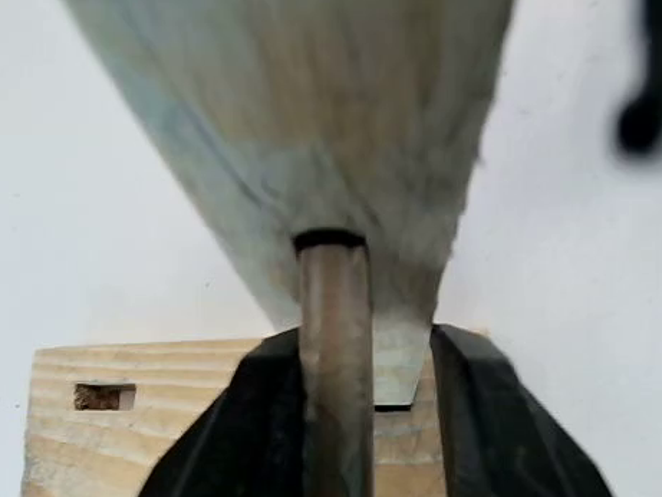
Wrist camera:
Is the seat board at x=81, y=471 nearer than 9 cm to the camera or not? True or false? False.
Is the thin dark crossbar at x=335, y=389 nearer than 4 cm to the camera or not? True or false? False.
Is point x=408, y=236 nearer than 3.6 cm to the camera or not? True or false? False.
Is point x=52, y=480 nearer than 7.9 cm to the camera or not? True or false? False.
Is point x=362, y=231 nearer than 3 cm to the camera or not? True or false? False.
Is point x=105, y=397 nearer than 40 cm to the camera or not? True or false? True.
distance from camera to point x=151, y=128? Answer in a sentence. The depth of point x=151, y=128 is 6 cm.
the camera and point x=648, y=243 less than 40 cm apart? True or false? True.
